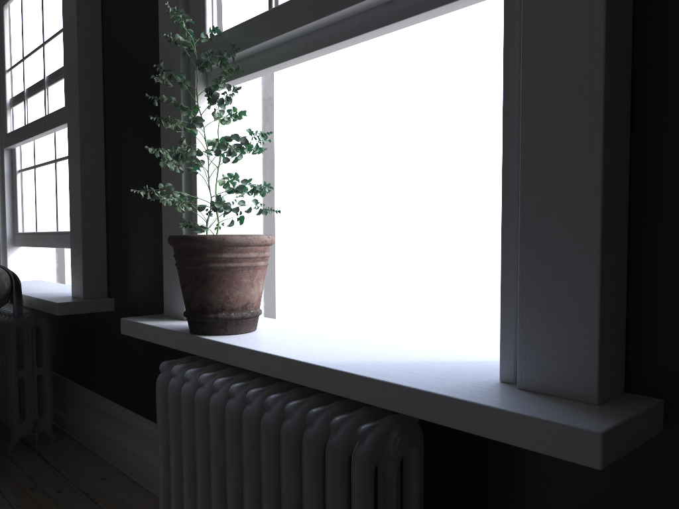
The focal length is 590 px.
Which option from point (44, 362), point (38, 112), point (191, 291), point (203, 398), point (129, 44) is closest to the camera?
point (203, 398)

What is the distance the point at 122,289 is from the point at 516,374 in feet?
7.84

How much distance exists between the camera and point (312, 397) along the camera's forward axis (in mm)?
1574

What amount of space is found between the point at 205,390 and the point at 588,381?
114 centimetres

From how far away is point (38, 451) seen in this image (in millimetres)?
3436

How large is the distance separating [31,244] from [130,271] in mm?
1489

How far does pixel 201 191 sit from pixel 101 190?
1176mm

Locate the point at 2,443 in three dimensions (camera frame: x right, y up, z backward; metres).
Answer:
(-2.04, -1.07, -3.57)

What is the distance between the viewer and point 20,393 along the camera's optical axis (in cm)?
354

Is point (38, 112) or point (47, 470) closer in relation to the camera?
point (47, 470)

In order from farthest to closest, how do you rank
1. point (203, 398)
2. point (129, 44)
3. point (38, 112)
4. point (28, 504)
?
point (38, 112) > point (129, 44) > point (28, 504) > point (203, 398)

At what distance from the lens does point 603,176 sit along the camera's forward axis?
1.15m

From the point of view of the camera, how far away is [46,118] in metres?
3.60

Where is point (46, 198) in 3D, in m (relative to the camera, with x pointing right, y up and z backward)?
(-1.95, 0.45, -3.91)

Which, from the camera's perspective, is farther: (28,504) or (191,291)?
(28,504)

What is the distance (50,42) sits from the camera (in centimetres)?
358

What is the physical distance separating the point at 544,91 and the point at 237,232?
161 cm

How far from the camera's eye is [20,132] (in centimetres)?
400

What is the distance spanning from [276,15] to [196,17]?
0.53 m

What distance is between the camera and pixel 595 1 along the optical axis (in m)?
1.14

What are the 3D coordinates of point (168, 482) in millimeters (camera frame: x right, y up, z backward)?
(-592, -751, -2039)

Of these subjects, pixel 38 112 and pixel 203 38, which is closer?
pixel 203 38

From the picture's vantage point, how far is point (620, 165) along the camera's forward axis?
120cm
